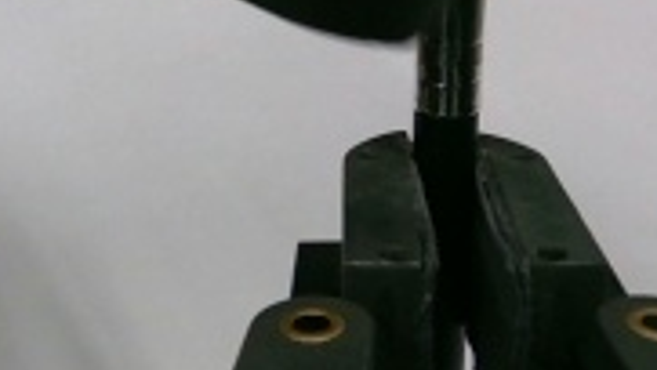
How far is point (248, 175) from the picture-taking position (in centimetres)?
29.3

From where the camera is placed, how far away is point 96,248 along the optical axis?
0.875 feet

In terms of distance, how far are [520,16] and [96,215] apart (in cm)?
21.9

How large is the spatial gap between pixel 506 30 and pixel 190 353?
21.7 centimetres

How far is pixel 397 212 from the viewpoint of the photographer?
0.08 meters

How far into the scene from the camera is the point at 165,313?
0.812 ft

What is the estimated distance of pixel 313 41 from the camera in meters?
0.36

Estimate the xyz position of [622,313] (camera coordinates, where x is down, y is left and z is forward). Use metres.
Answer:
(0.012, -0.027, 0.071)

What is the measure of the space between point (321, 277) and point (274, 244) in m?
0.18

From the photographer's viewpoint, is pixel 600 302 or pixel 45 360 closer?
pixel 600 302

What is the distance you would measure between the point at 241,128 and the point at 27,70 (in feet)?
0.33

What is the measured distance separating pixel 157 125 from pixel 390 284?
0.25 meters

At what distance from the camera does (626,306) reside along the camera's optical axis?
0.235 ft

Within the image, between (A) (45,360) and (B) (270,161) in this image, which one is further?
(B) (270,161)

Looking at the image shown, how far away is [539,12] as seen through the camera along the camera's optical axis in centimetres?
37.9

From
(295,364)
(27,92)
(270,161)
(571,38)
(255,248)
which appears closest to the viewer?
(295,364)

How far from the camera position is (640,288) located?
0.25m

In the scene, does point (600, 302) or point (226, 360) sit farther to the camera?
point (226, 360)

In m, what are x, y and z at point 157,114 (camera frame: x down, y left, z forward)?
(-0.029, 0.068, 0.320)

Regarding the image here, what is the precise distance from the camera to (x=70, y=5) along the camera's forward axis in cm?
38.1

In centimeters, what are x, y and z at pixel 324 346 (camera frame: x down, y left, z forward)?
(1.3, 0.0, 6.6)

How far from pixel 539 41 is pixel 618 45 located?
0.04 meters

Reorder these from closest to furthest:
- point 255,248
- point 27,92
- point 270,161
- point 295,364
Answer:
1. point 295,364
2. point 255,248
3. point 270,161
4. point 27,92
